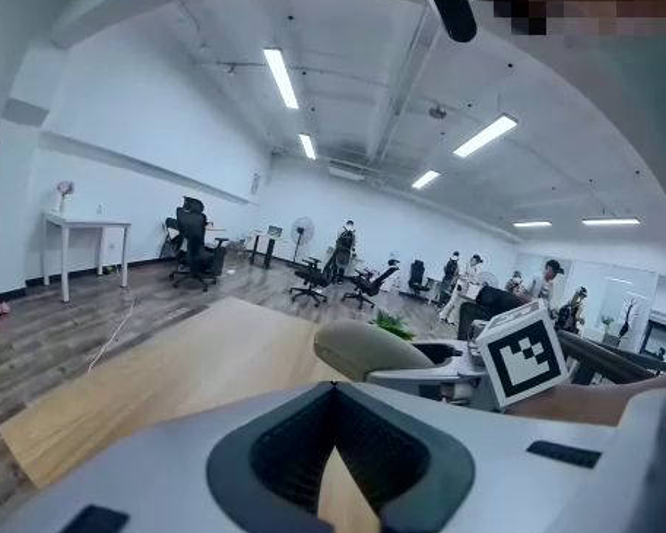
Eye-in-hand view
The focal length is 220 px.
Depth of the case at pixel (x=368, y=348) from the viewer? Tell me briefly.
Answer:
Along the camera's viewing axis, the case at pixel (x=368, y=348) is 24 cm out.
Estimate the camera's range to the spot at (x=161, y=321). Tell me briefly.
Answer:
The range from the camera to the spot at (x=161, y=321) is 168 cm.
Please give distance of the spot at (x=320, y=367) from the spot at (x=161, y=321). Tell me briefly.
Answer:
The distance from the spot at (x=320, y=367) to the spot at (x=161, y=321) is 191 cm.
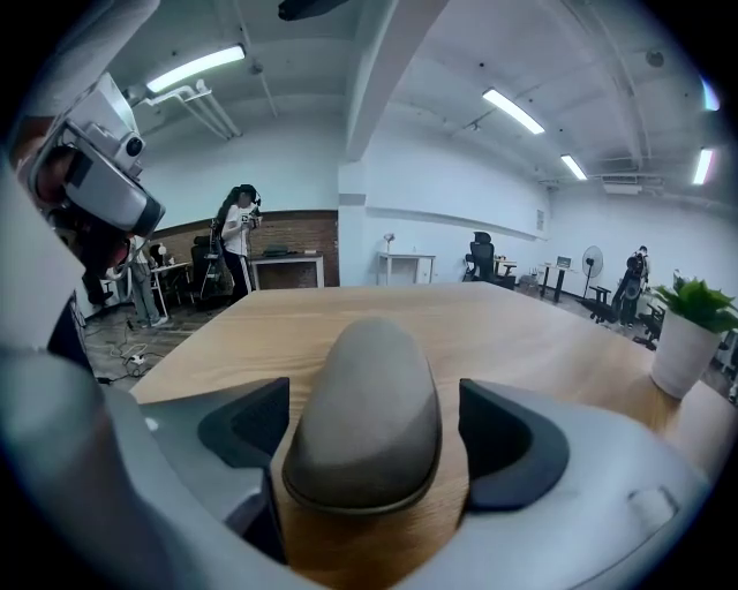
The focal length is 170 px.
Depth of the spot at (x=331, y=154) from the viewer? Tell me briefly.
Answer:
Along the camera's viewing axis, the spot at (x=331, y=154) is 224 cm out.
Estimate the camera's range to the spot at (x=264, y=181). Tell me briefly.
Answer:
The range from the camera to the spot at (x=264, y=181) is 214 cm.
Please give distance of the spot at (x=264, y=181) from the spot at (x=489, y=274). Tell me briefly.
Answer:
The distance from the spot at (x=264, y=181) to the spot at (x=489, y=274) is 362 cm.
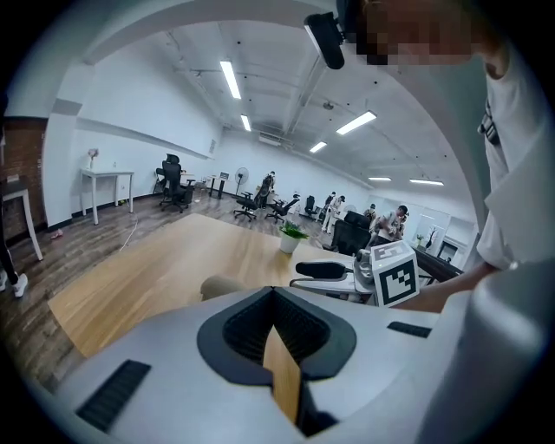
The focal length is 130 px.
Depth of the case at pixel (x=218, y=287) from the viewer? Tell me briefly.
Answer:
Along the camera's viewing axis, the case at pixel (x=218, y=287) is 28 cm out.
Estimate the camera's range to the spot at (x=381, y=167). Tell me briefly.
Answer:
The range from the camera to the spot at (x=381, y=167) is 484 cm.
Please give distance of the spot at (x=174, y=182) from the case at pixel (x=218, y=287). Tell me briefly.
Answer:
The distance from the spot at (x=174, y=182) to the case at pixel (x=218, y=287) is 270 cm.
